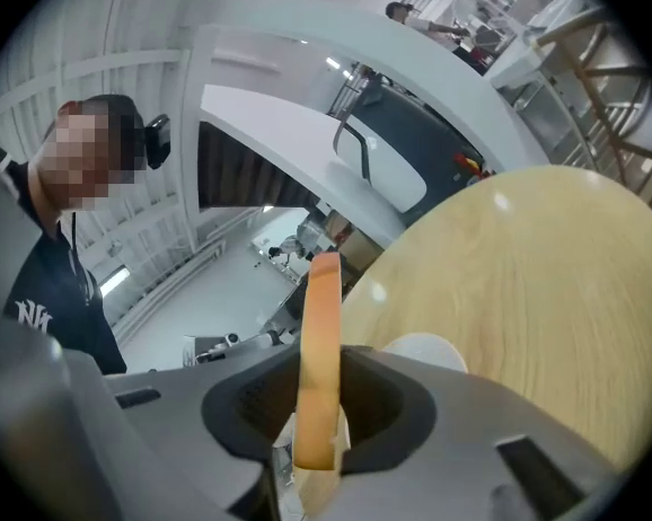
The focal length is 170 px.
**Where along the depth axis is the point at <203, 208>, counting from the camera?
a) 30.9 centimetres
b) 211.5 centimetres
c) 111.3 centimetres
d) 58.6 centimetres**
b) 211.5 centimetres

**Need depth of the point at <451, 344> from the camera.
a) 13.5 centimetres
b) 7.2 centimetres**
a) 13.5 centimetres

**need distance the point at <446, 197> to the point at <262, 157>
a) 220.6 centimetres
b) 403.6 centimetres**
a) 220.6 centimetres

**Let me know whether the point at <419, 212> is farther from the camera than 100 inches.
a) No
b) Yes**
a) No

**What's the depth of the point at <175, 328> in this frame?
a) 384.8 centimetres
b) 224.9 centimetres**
b) 224.9 centimetres

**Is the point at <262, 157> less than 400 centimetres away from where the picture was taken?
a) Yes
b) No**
a) Yes

